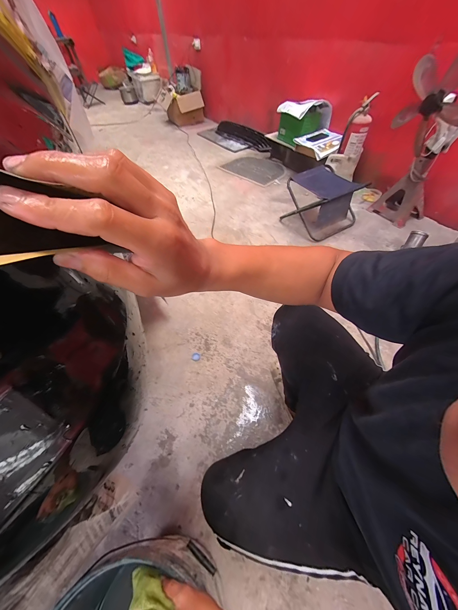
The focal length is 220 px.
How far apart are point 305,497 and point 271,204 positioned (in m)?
1.61

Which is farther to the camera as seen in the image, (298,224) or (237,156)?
(237,156)

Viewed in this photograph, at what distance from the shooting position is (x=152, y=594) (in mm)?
338

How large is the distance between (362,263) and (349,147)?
5.318 feet

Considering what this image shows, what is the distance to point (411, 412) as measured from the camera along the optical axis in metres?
0.20

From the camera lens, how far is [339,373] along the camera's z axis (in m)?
0.48

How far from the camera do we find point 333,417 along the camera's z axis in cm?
46.0

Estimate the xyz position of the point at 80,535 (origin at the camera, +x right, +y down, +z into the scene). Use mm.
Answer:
(-264, 410, 397)

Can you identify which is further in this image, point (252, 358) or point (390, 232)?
point (390, 232)

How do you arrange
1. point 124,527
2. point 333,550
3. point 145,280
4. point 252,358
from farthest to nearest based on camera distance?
point 252,358 > point 124,527 > point 333,550 > point 145,280

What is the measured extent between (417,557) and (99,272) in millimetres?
340

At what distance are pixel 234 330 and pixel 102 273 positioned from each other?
33.97 inches

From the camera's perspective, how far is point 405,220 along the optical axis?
1406 millimetres

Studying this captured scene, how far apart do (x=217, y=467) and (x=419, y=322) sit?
0.50 meters

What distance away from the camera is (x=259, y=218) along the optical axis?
151.8cm

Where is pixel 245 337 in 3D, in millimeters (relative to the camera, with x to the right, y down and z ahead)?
(71, 144, 977)

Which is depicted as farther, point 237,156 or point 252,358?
point 237,156

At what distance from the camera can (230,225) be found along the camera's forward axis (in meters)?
1.48

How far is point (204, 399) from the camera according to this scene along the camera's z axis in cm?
83.1

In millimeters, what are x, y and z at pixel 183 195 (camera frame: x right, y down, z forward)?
(-342, -830, 1694)

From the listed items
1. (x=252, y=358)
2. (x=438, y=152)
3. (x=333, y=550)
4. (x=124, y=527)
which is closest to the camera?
(x=333, y=550)

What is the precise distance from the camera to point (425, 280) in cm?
20.7

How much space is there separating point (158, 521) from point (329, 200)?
1.44 metres
